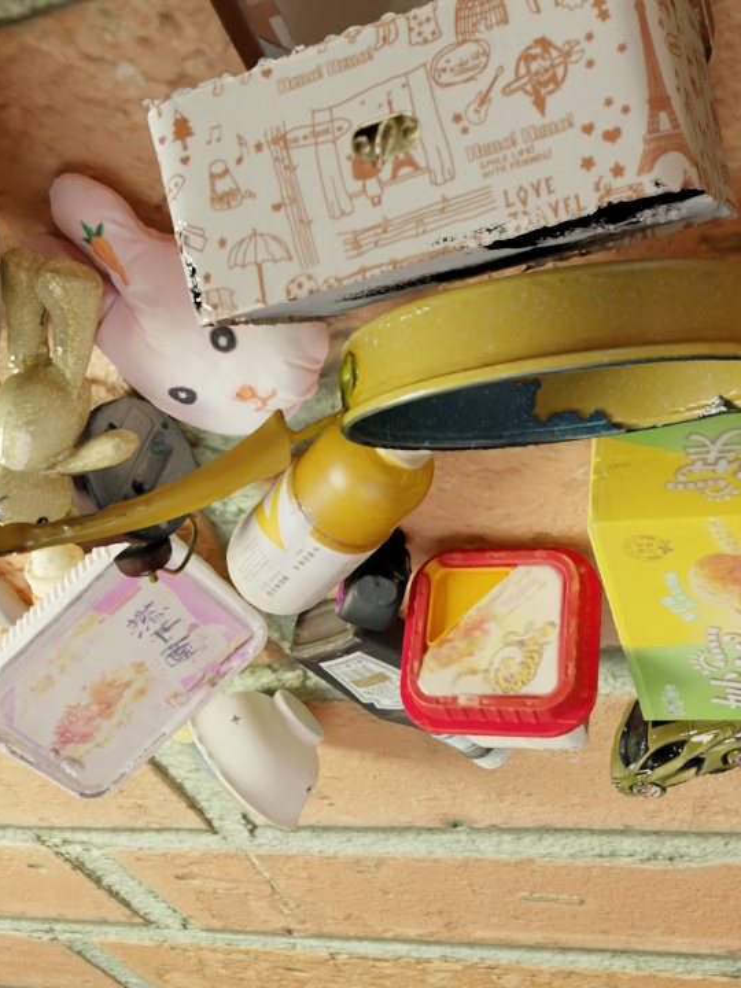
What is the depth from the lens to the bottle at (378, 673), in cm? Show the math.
Edge pixels: (303, 612), (508, 758)
True size across the view ≈ 17.7 cm
Size in pixels = sqrt((508 - 303)^2 + (758 - 612)^2) = 252 px
Focal length ≈ 1260 px
Distance from the camera = focal length * true size / size in pixels = 1260 * 17.7 / 252 = 88.5 cm
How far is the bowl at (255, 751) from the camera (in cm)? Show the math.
Edge pixels: (280, 689), (280, 828)
True size across the view ≈ 10.5 cm
Size in pixels = 828 - 689 = 139 px
Distance from the camera = focal length * true size / size in pixels = 1260 * 10.5 / 139 = 95.2 cm
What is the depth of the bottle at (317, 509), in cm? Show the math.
Edge pixels: (418, 451), (267, 613)
True size across the view ≈ 12.4 cm
Size in pixels = sqrt((418 - 267)^2 + (613 - 451)^2) = 221 px
Distance from the camera = focal length * true size / size in pixels = 1260 * 12.4 / 221 = 70.7 cm
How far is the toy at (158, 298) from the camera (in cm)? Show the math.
Edge pixels: (27, 240), (296, 412)
True size across the view ≈ 15.7 cm
Size in pixels = sqrt((296 - 27)^2 + (412 - 240)^2) = 319 px
Distance from the camera = focal length * true size / size in pixels = 1260 * 15.7 / 319 = 62.0 cm
